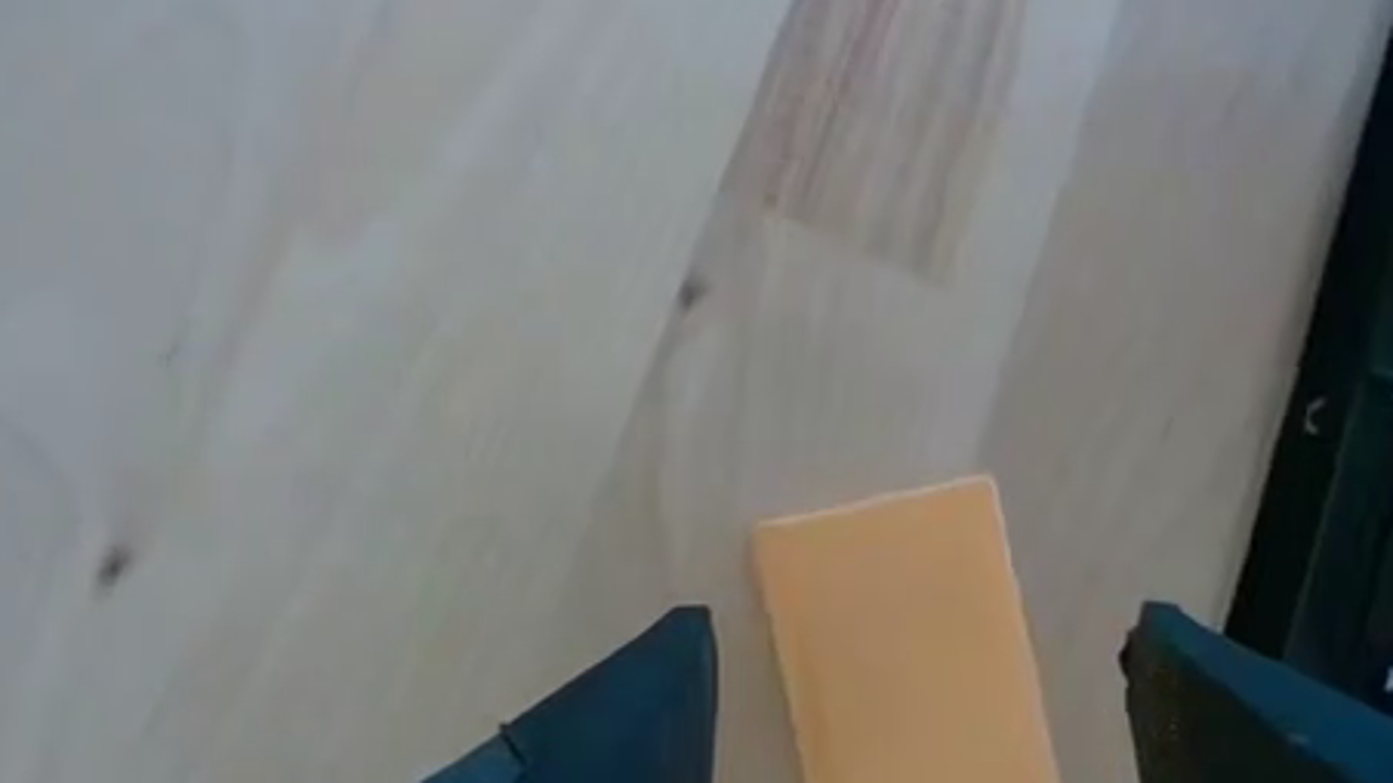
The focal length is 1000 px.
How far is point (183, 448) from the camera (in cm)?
11.9
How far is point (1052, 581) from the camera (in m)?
0.150
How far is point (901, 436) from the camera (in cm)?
14.4
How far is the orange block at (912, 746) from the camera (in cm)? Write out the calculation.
Actual size ≈ 3.3 cm
Edge pixels: (803, 770), (1047, 717)
Size in the image = √((1047 - 803)² + (770 - 717)²) = 250 px
Distance from the camera = focal length × actual size / size in the image = 1000 × 3.3 / 250 = 13.2 cm
